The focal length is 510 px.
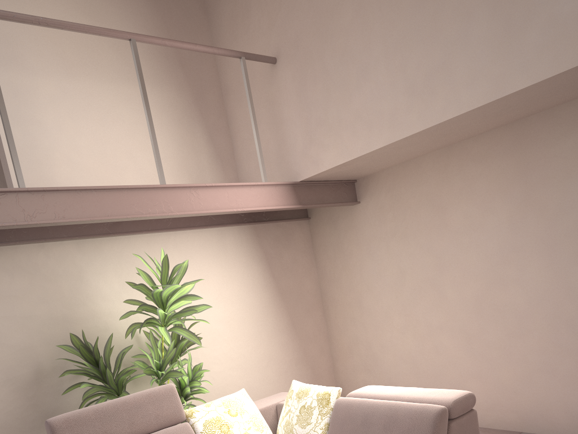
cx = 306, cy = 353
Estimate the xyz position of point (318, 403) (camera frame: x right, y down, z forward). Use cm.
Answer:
(7, 32, 324)

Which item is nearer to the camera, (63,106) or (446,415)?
(446,415)

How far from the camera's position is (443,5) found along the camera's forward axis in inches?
116

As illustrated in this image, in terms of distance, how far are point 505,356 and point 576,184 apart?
129 cm

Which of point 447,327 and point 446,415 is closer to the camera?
point 446,415

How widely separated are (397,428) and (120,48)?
12.1ft

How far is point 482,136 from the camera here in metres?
3.66

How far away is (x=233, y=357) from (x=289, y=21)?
2.71 meters

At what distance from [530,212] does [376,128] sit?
1209 millimetres

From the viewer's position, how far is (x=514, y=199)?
141 inches

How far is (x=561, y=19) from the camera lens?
2.53 meters

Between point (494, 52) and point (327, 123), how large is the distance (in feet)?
4.41

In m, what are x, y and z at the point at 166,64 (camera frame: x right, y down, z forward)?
(-1.18, -2.45, 4.33)

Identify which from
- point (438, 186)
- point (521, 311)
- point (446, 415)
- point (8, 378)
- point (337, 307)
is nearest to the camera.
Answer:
point (446, 415)

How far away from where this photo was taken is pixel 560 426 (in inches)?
146

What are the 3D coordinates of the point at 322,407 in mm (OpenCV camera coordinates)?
(99, 335, 3217)

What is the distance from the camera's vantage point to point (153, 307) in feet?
11.4

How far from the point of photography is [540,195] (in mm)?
3456

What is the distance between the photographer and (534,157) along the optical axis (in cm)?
343

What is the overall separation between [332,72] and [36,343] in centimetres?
285

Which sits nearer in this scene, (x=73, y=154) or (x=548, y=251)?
(x=548, y=251)

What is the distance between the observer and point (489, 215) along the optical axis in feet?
12.3

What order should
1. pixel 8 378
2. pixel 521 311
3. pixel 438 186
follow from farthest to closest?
pixel 438 186
pixel 521 311
pixel 8 378
